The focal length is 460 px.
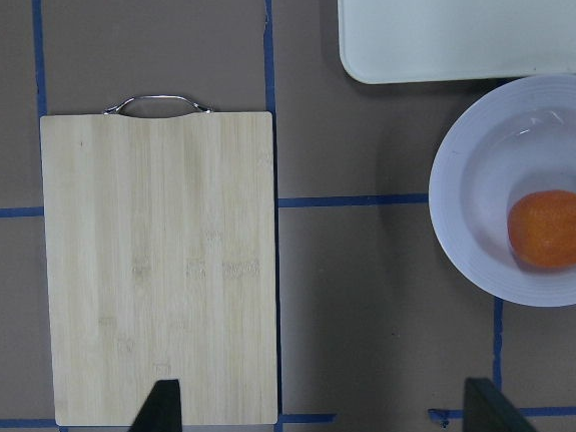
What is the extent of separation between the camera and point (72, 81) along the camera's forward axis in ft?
1.600

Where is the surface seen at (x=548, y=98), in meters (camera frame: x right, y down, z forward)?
(0.258, -0.116, 0.461)

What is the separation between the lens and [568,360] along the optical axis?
505 millimetres

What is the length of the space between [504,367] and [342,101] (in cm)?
33.8

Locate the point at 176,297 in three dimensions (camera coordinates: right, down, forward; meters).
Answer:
(-0.119, 0.087, 0.494)

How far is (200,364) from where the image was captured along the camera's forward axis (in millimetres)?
499

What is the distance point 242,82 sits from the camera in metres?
0.488

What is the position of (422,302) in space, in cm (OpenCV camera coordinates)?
(14.5, 9.3, 50.2)

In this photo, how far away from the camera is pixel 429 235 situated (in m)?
0.499

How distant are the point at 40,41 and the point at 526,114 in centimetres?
50.4

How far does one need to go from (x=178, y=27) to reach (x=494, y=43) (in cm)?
33.0

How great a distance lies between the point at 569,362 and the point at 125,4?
0.610m

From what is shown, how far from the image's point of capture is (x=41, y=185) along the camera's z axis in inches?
19.43

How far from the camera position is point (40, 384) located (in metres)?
0.508

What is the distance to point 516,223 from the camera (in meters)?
0.466

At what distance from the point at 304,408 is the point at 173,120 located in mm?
341

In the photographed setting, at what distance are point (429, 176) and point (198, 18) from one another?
0.294 meters

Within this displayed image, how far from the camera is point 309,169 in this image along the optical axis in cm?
49.4
